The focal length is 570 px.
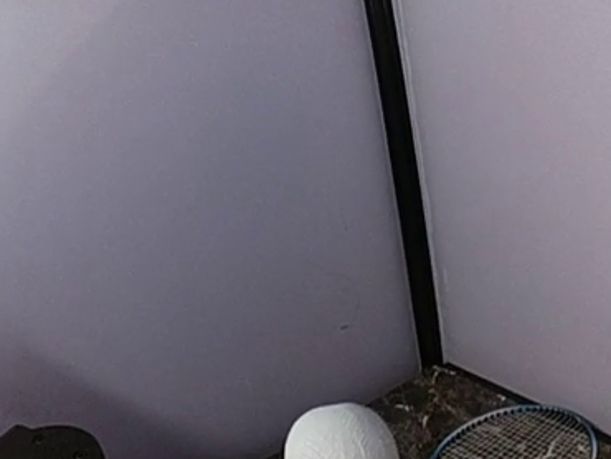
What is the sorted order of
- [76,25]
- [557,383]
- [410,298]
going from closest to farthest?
[76,25] < [557,383] < [410,298]

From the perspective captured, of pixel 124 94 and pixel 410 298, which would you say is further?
pixel 410 298

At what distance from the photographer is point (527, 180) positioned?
68.6cm

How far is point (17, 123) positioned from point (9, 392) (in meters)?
0.33

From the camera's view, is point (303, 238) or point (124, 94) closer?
point (124, 94)

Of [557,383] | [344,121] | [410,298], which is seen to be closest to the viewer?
[557,383]

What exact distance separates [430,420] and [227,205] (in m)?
0.42

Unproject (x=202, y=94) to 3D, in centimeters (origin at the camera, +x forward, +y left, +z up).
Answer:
(70.9, 13.4, 17.2)

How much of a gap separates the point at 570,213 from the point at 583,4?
0.25 metres

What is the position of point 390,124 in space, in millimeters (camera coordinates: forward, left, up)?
(856, -129, 162)

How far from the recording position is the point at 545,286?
0.71m

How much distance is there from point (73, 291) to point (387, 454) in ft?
2.03

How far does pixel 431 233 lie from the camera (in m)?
0.89

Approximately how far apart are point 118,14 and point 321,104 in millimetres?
313

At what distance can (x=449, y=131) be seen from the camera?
785 millimetres

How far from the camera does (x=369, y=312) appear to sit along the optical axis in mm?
899

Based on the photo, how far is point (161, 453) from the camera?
2.441 feet

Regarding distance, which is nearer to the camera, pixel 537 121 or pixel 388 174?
pixel 537 121

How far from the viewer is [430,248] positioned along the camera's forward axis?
35.60 inches

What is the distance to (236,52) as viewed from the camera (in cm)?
72.2

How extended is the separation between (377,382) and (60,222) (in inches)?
22.68

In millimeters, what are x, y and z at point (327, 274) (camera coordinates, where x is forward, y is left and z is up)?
(848, -33, -68)

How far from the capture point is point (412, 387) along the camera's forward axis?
86.5cm
